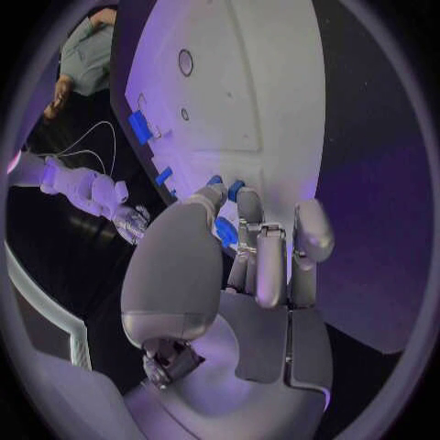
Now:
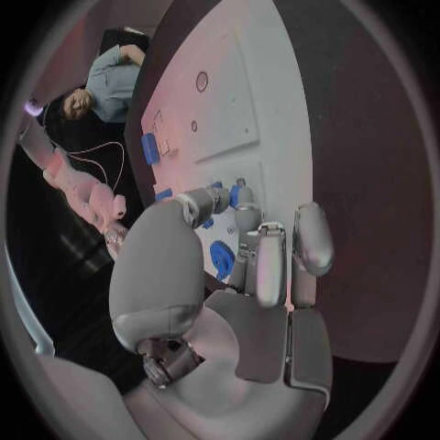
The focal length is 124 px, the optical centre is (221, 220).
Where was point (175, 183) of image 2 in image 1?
[174, 164]
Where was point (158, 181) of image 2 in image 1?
[155, 155]
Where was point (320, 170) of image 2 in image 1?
[324, 196]
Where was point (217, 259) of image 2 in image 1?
[222, 233]
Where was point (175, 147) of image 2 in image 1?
[168, 129]
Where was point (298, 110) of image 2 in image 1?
[313, 127]
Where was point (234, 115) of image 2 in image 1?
[230, 115]
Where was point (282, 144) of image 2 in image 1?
[288, 159]
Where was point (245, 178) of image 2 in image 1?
[245, 178]
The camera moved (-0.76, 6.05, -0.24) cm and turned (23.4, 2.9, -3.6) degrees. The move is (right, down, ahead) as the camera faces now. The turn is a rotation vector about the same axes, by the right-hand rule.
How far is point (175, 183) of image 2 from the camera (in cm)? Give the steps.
Match in image 1: (174, 164)
Lens distortion: too large to triangulate
Depth by eye ≈ 25.6 cm
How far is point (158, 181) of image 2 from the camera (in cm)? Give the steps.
Match in image 1: (155, 155)
Lens distortion: too large to triangulate
Depth by eye ≈ 32.0 cm
